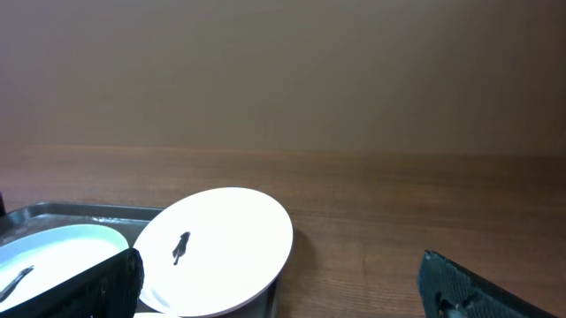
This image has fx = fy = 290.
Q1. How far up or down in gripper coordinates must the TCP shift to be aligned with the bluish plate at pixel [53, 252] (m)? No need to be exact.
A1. Down 0.18 metres

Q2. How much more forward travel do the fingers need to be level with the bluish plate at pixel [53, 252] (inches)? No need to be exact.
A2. 8 inches

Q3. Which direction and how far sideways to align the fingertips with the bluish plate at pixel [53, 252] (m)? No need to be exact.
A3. Left 0.28 metres

